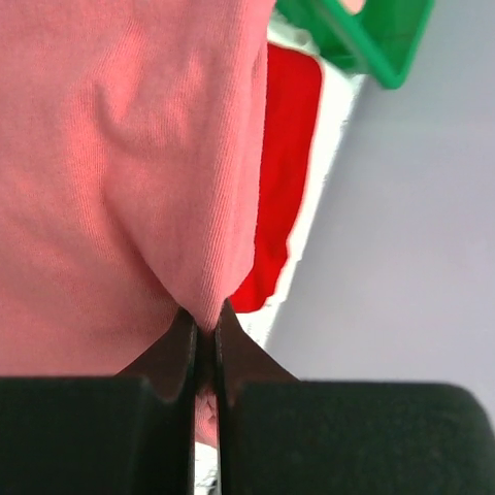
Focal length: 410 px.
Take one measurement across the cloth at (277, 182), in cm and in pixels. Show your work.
Real size ≈ 19.1 cm
Edge pixels: (259, 308), (297, 51)
Size in the image = √((297 − 259)² + (308 − 51)²) = 260 px
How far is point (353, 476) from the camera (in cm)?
2.9
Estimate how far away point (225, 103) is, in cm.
10.3
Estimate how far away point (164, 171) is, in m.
0.114
